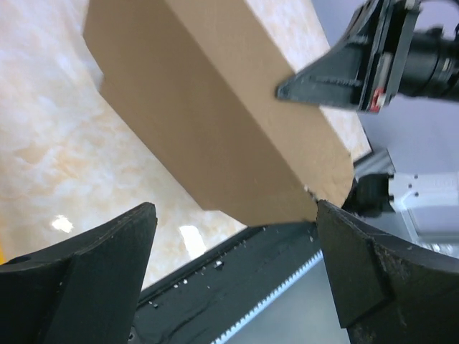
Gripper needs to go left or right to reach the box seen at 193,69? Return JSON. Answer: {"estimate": "left"}
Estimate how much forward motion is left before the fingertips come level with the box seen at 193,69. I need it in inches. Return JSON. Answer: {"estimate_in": 6.5}
